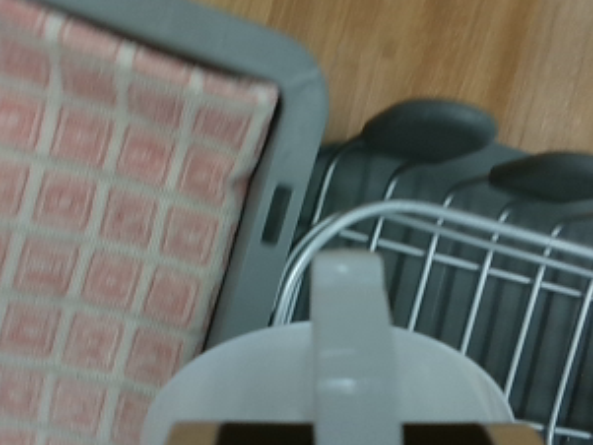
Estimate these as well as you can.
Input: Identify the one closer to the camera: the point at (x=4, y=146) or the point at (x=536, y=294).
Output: the point at (x=4, y=146)
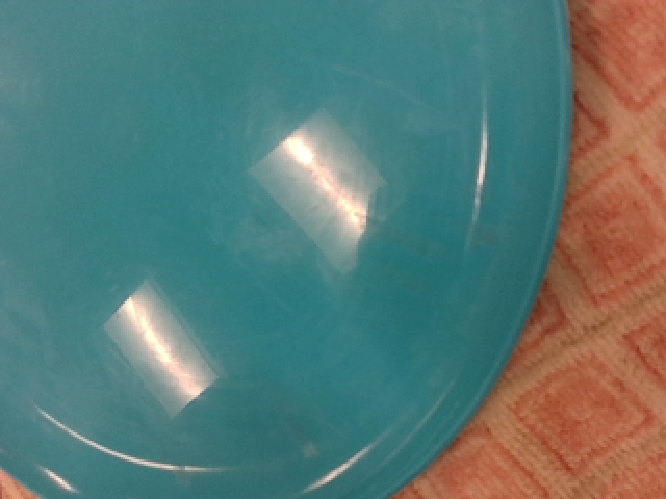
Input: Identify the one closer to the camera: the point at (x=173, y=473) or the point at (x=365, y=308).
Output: the point at (x=365, y=308)
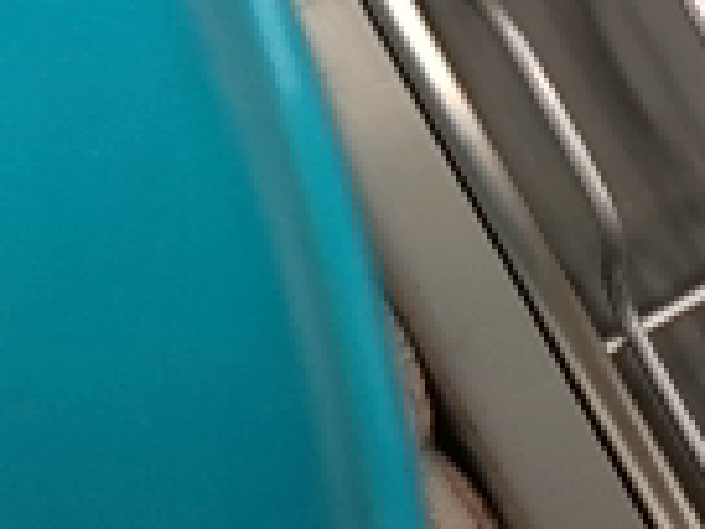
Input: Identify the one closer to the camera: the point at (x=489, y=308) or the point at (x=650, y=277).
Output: the point at (x=489, y=308)
